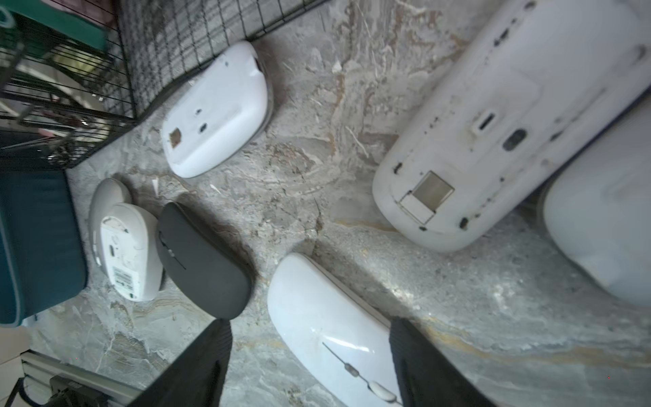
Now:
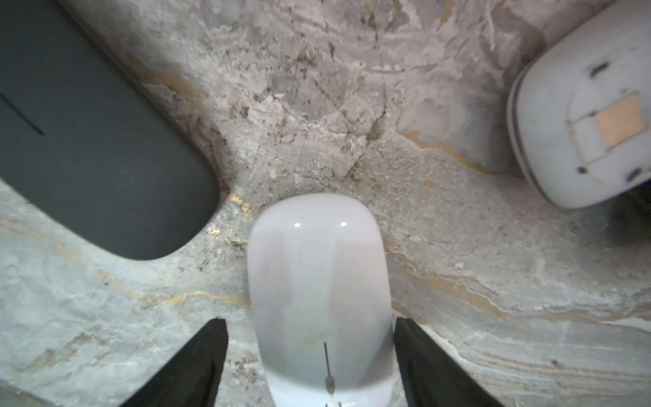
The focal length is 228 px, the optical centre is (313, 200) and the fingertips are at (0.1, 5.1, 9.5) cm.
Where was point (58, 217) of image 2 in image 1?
[195, 302]
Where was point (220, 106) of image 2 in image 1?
[246, 233]
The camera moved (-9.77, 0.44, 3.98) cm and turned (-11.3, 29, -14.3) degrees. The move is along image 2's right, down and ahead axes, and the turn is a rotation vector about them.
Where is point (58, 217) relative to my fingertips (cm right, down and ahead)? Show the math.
Match in image 1: (195, 302)
Lens distortion: small
Corrected for the turn = (195, 302) rotated by (11.3, -29, 14.3) degrees = (-42, 229)
Disparity in x = -42 - 58 = -100 px
Pixels from centre = -42 - 313 = -355 px
Depth = (focal length · move right - pixels from centre · move ahead) / disparity = (228 · (-9.77) - (-355) · 3.98) / (-100) = (-2227.56 - (-1412.9)) / (-100) = -814.66 / (-100) = 8.1 cm
Right of the camera = (x - centre x) · depth / focal length = (58 - 313) · 8.1 / 228 = -9.1 cm
Down from the camera = (y - centre y) · depth / focal length = (217 - 200) · 8.1 / 228 = 0.6 cm
From the fingertips = (right, down, depth) - fingertips = (-9.1, 0.6, 8.1) - (0.1, 5.1, 9.5) = (-9.2, -4.5, -1.4) cm
Between the fingers? no
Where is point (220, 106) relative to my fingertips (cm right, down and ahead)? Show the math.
Match in image 1: (246, 233)
Lens distortion: small
Corrected for the turn = (246, 233) rotated by (11.3, -29, 14.3) degrees = (81, 149)
Disparity in x = 81 - 220 = -139 px
Pixels from centre = 81 - 313 = -232 px
Depth = (focal length · move right - pixels from centre · move ahead) / disparity = (228 · (-9.77) - (-232) · 3.98) / (-139) = (-2227.56 - (-923.36)) / (-139) = -1304.2 / (-139) = 9.4 cm
Right of the camera ≈ -3.9 cm
Down from the camera ≈ -3.6 cm
From the fingertips = (right, down, depth) - fingertips = (-3.9, -3.6, 9.4) - (0.1, 5.1, 9.5) = (-4.0, -8.7, -0.1) cm
Between the fingers? no
